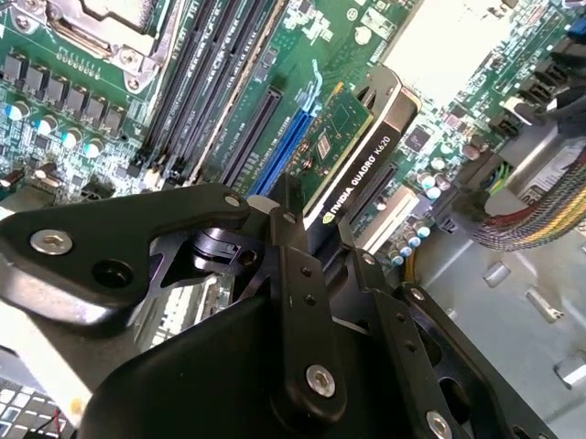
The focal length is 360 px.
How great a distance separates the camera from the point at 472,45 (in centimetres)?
18.6

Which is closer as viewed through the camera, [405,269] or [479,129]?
[479,129]

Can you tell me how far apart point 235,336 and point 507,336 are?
6.19 inches

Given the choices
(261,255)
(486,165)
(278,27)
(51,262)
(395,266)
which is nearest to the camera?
(51,262)

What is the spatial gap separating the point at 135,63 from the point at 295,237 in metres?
0.141

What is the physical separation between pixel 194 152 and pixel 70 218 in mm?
146

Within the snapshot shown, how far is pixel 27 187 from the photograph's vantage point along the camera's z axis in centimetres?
21.9

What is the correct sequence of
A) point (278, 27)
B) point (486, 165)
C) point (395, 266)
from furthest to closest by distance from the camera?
1. point (395, 266)
2. point (486, 165)
3. point (278, 27)

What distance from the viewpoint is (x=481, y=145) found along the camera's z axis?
20.8 cm

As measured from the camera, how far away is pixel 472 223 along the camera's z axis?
0.171 metres

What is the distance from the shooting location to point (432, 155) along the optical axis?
22.0 cm

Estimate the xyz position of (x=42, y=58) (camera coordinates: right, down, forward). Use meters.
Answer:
(-0.129, -0.083, 0.185)

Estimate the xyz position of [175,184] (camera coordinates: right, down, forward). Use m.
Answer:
(-0.069, -0.020, 0.213)

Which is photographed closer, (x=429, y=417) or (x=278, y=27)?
(x=429, y=417)

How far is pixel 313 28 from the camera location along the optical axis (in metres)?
0.183

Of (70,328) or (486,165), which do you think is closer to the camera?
(70,328)

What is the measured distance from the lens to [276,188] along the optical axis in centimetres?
14.3

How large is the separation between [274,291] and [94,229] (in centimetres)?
4.0

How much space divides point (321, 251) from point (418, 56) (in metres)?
0.125

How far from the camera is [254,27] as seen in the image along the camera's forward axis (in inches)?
7.12

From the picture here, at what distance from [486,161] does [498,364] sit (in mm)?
110

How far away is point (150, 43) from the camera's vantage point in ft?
0.590

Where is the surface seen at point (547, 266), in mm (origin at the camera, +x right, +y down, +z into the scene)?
(122, 23, 172)
